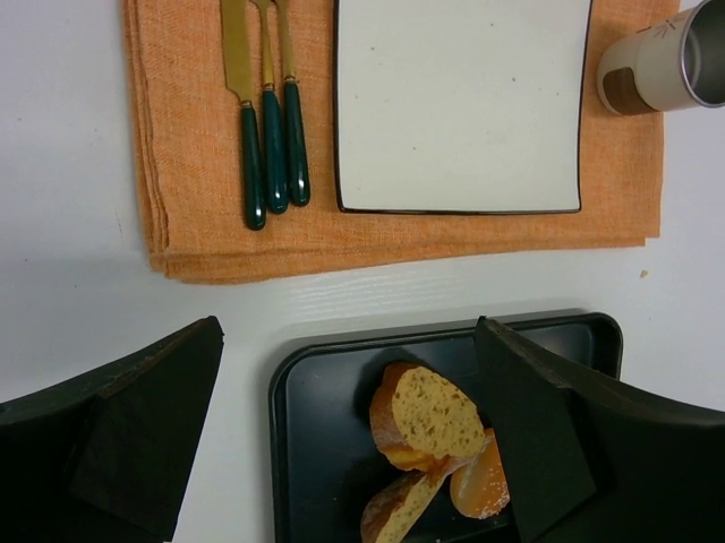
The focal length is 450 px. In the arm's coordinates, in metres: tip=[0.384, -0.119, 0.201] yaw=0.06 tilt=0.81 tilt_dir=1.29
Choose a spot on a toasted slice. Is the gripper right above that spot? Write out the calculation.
Toasted slice: pixel (426, 427)
Where the gripper would land: (272, 270)
Offset right in the image: about 0.113 m
Offset up in the image: about -0.129 m
Image right, in the arm's axes = (cos(yaw), sin(yaw)) = (cos(0.06), sin(0.06)) = (0.998, 0.060)
Image up, in the arm's axes = (-sin(yaw), cos(yaw)) = (-0.060, 0.998)
Move = offset right * image right + offset up * image up = 0.113 * (0.998, 0.060) + (-0.129) * (-0.060, 0.998) = (0.121, -0.122) m
New position = tip + move = (0.384, -0.119) + (0.121, -0.122) = (0.505, -0.241) m
Length of the move = sqrt(0.121^2 + (-0.122)^2) = 0.172 m
Lined up (within 0.02 m)? 0.172 >= 0.02, so no
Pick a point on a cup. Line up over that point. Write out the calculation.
Cup: pixel (668, 67)
Where the gripper would land: (272, 270)
Offset right in the image: about 0.280 m
Offset up in the image: about 0.145 m
Image right, in the arm's axes = (cos(yaw), sin(yaw)) = (cos(0.06), sin(0.06)) = (0.998, 0.060)
Image up, in the arm's axes = (-sin(yaw), cos(yaw)) = (-0.060, 0.998)
Move = offset right * image right + offset up * image up = 0.280 * (0.998, 0.060) + 0.145 * (-0.060, 0.998) = (0.271, 0.162) m
New position = tip + move = (0.384, -0.119) + (0.271, 0.162) = (0.655, 0.043) m
Length of the move = sqrt(0.271^2 + 0.162^2) = 0.316 m
Already lined up (within 0.02 m)? 0.316 >= 0.02, so no
